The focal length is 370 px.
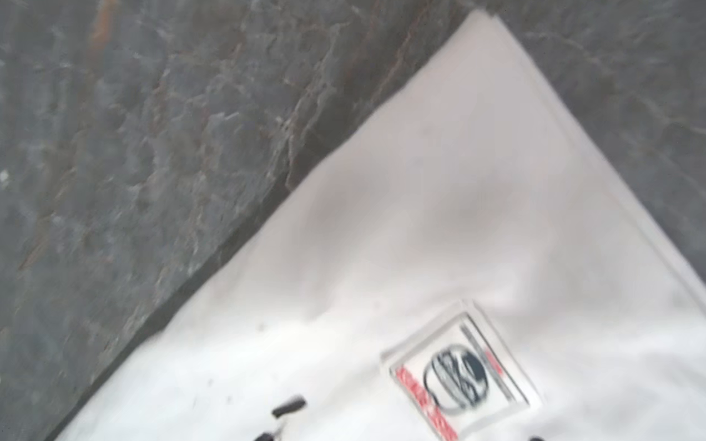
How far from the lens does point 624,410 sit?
0.348 ft

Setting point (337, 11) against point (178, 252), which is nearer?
point (337, 11)

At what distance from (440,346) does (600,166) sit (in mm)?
75

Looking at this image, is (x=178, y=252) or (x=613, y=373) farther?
(x=178, y=252)

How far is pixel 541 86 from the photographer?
10.5cm

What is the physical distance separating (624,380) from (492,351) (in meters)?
0.041

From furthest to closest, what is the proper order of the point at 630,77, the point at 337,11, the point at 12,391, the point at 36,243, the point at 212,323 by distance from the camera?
the point at 12,391 > the point at 36,243 > the point at 212,323 > the point at 337,11 > the point at 630,77

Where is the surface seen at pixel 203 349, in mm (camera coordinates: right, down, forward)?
(-61, 52, 165)

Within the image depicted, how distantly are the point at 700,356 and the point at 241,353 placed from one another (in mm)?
161

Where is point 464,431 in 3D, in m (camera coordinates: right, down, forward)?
(0.040, 0.072, 0.127)

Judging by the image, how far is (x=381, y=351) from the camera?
0.135 m

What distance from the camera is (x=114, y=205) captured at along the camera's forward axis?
172 mm

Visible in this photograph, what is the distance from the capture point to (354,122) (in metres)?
0.128

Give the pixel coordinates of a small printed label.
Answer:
(461, 380)

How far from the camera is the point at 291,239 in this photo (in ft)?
0.468

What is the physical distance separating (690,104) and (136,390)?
0.236m

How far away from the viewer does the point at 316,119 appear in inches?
5.23

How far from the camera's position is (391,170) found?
125mm
